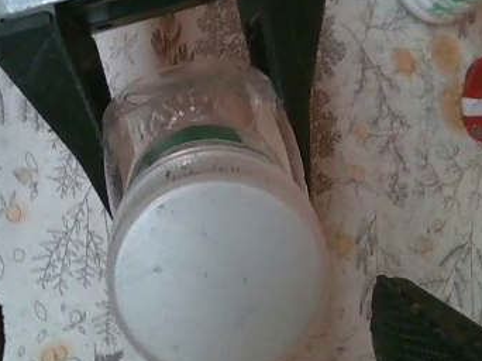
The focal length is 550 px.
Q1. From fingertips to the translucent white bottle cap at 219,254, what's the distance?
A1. About 1.1 cm from the translucent white bottle cap at 219,254.

